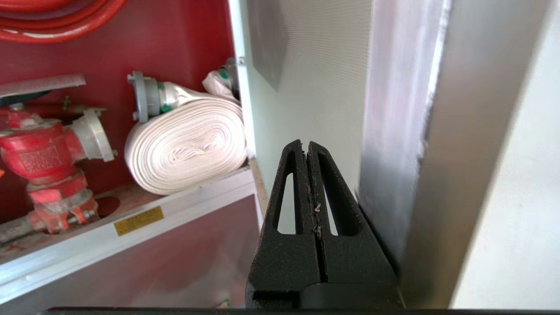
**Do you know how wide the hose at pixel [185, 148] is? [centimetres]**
17.7 centimetres

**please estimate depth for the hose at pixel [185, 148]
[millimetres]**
650 millimetres

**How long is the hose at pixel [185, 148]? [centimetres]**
26.8 centimetres

